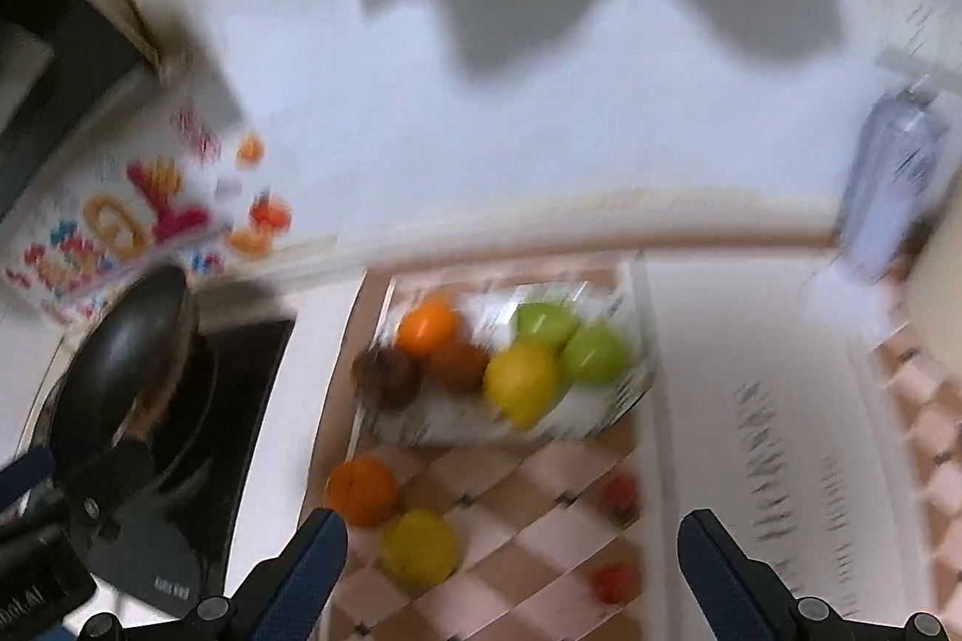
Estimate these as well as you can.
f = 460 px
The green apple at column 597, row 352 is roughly 5.4 centimeters across.
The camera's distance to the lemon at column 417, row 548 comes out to 31.6 centimeters.
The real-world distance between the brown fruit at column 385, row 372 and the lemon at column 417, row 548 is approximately 15.1 centimeters.
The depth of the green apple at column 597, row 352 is 36.3 centimeters.
